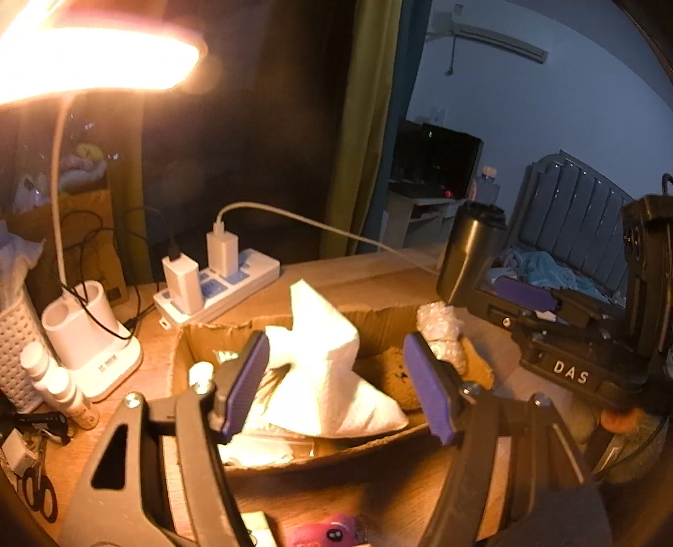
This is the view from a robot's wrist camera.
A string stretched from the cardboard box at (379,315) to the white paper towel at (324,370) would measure 11.6 cm.
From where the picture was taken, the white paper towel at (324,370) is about 15.7 cm away.
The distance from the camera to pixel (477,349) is 31.3 cm.
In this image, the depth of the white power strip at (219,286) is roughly 31.1 cm.
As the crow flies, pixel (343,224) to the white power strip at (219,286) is 67.8 cm.
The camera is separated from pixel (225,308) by 30.8 cm.
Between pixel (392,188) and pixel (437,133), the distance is 76.1 cm.
